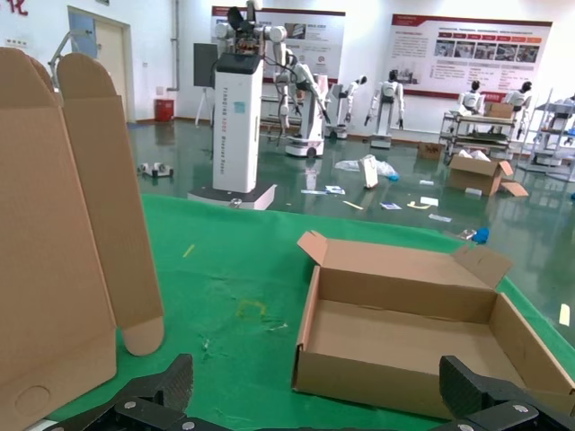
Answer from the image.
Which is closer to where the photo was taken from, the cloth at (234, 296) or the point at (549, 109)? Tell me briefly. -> The closer one is the cloth at (234, 296).
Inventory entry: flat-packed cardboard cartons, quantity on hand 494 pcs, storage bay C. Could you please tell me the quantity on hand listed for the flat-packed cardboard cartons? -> 494 pcs
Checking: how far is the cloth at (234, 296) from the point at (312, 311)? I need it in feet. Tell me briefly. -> I'd say 0.4 ft.
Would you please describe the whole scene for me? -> A green-covered work surface fills the foreground, with brown cardboard packaging on it and black gripper parts at the bottom edge. Behind it is a room with a shiny green floor, where several white and black robots stand among scattered items and shelves. Large posters with red borders hang on the white walls.
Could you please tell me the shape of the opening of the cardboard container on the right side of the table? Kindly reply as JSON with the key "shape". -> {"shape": "rectangular"}
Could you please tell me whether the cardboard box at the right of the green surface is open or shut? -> It is open.
